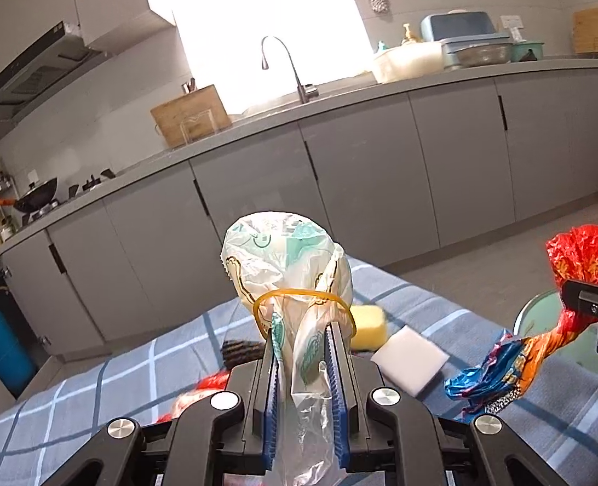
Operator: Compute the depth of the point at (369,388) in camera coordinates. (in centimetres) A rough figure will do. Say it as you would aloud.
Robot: Eight centimetres
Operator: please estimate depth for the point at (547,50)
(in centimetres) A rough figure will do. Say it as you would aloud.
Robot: One hundred forty-eight centimetres
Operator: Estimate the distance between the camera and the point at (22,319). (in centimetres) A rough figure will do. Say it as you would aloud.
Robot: One hundred forty-two centimetres
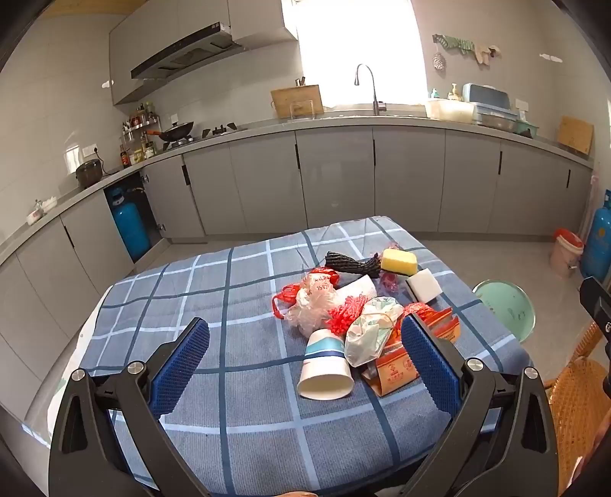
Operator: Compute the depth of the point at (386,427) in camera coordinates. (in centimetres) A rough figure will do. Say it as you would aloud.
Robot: Twenty-two centimetres
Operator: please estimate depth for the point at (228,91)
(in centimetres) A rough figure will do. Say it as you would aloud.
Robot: One hundred fifty-eight centimetres
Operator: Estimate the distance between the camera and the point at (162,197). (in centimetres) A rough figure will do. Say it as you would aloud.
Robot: One hundred sixty centimetres
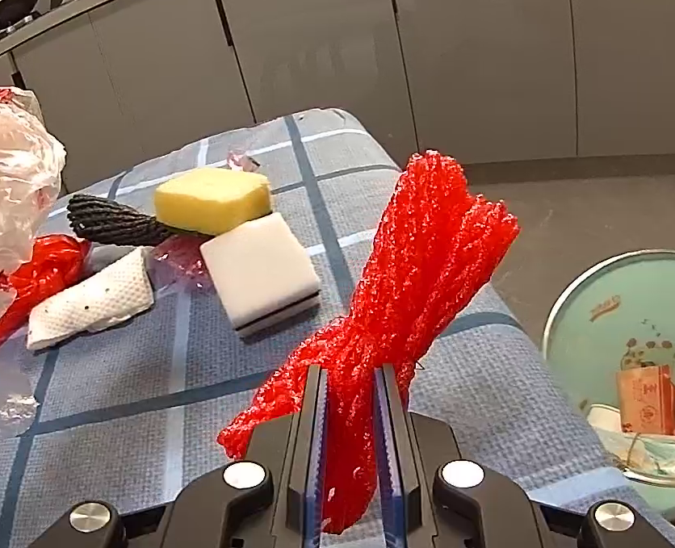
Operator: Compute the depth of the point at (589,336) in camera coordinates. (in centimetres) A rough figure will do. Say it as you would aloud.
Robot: Forty-two centimetres
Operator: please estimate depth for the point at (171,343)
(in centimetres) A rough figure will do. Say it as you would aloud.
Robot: Twenty-nine centimetres
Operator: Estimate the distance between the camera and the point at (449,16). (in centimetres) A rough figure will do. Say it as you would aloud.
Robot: One hundred three centimetres
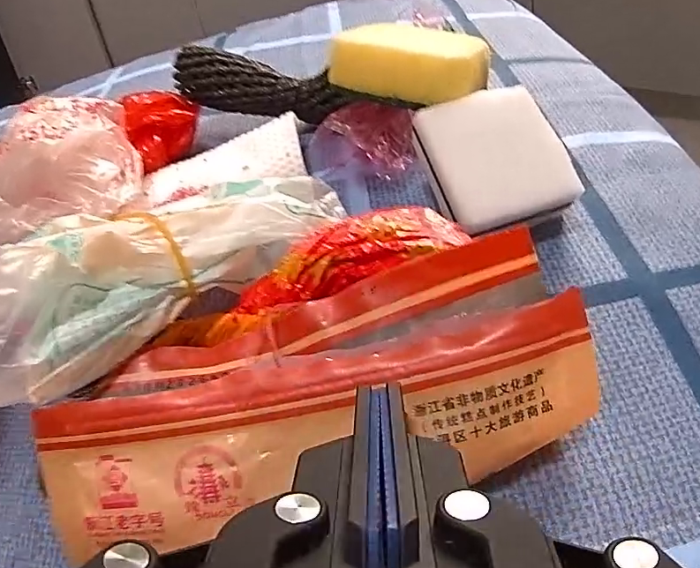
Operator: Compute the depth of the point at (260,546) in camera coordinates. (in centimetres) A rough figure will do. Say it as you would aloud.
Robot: Seven centimetres
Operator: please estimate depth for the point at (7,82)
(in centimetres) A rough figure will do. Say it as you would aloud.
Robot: One hundred sixty-three centimetres
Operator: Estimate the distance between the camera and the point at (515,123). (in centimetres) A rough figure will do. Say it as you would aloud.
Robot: Twenty-one centimetres
